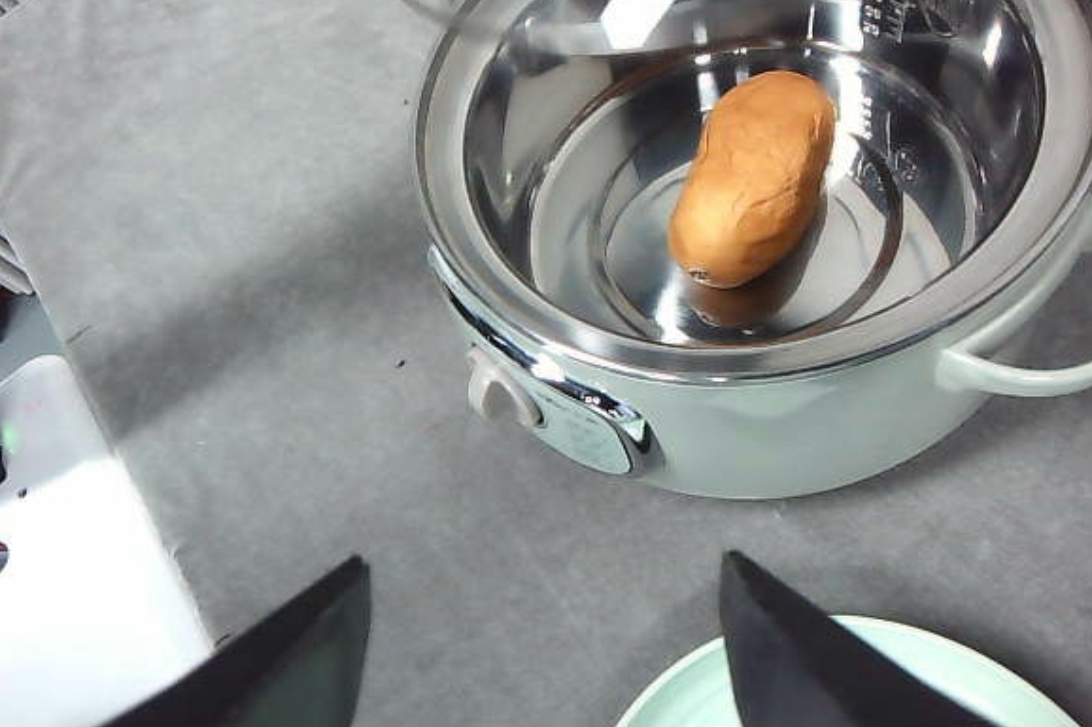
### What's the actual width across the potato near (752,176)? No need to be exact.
0.05 m or so.

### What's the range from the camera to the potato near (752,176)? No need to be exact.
It's about 0.32 m away.

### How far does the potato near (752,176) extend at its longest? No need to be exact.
Roughly 0.09 m at its longest.

